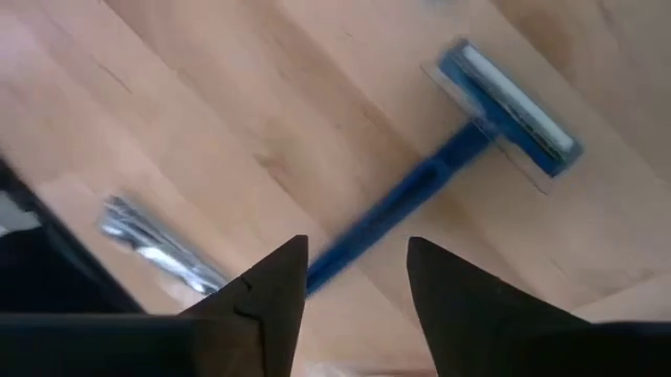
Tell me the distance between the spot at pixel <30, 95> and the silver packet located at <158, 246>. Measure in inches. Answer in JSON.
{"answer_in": 4.3}
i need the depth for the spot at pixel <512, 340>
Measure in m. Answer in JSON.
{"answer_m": 0.055}
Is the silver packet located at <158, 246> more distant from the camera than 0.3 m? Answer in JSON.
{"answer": false}
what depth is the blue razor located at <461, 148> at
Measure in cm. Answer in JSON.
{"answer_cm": 10.1}
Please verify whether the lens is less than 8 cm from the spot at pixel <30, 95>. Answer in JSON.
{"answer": false}
